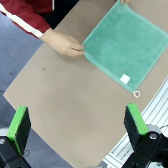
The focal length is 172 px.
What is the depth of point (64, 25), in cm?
89.8
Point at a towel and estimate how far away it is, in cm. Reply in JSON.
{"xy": [127, 44], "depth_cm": 75.6}
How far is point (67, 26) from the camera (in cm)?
89.2
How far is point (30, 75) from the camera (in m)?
0.87
